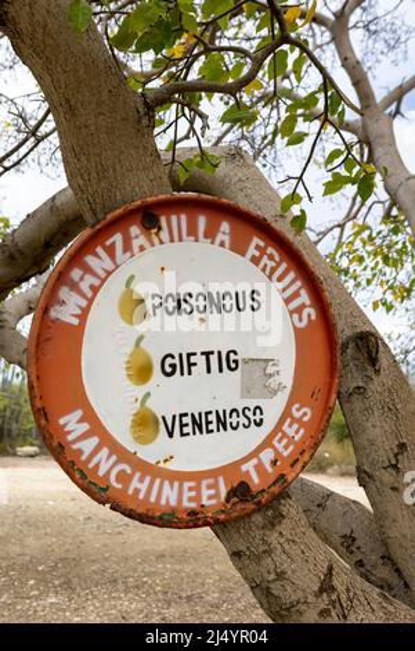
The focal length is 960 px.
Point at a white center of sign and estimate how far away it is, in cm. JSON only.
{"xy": [190, 356], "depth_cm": 169.5}
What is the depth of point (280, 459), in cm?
171.5
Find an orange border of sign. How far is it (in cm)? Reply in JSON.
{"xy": [72, 392], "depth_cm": 164.2}
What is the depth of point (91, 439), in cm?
163.8
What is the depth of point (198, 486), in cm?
166.7
